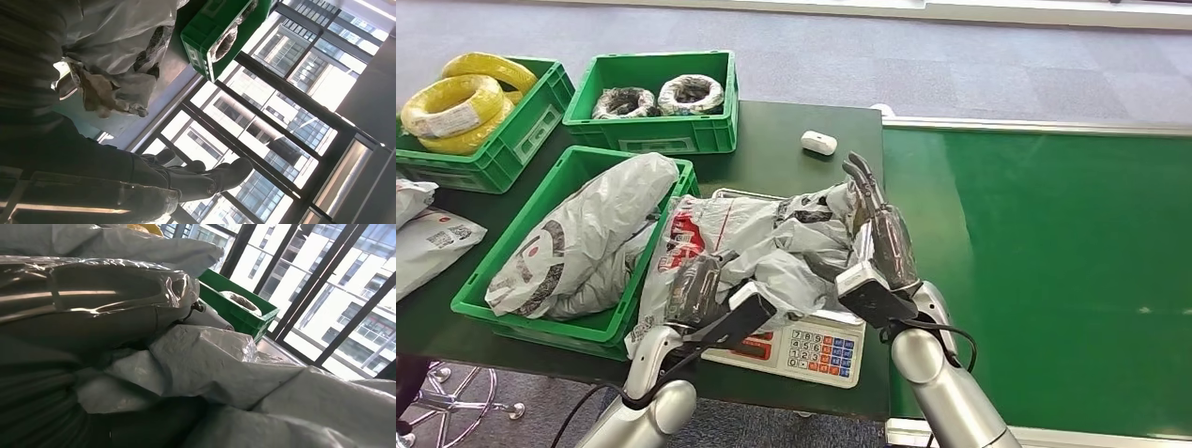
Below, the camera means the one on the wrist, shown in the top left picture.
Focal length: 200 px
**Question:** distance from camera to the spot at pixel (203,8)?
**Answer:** ~626 millimeters

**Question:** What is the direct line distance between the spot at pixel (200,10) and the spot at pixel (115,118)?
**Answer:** ~432 millimeters

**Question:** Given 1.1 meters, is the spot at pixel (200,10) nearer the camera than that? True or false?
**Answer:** true

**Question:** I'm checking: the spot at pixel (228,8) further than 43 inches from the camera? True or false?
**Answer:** false

